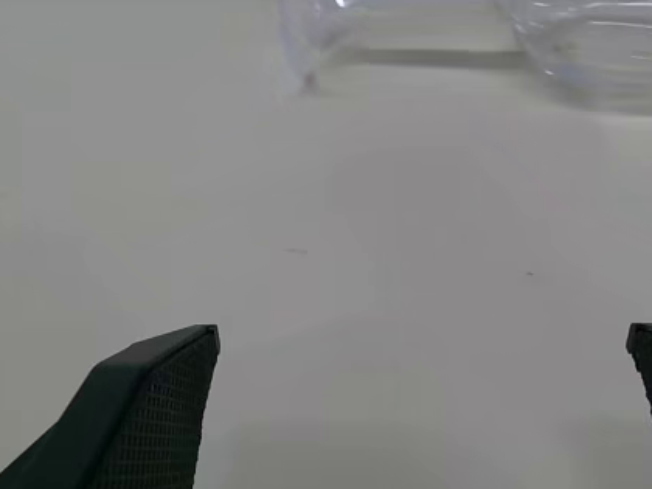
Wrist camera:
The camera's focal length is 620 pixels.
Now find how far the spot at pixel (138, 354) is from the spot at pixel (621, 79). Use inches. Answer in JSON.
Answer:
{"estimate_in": 8.0}
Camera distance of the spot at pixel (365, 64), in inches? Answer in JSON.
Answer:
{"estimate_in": 9.6}
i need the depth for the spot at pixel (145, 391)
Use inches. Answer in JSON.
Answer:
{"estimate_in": 2.9}
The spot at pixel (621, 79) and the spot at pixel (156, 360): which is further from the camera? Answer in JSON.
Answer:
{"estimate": "spot at pixel (621, 79)"}
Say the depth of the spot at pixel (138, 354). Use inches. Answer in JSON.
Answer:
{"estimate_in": 3.1}
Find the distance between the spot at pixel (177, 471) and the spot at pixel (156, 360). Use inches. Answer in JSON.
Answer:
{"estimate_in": 0.6}
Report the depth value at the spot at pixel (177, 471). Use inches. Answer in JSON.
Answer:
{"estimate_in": 3.2}
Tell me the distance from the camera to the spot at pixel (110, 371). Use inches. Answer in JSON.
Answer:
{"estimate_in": 3.0}
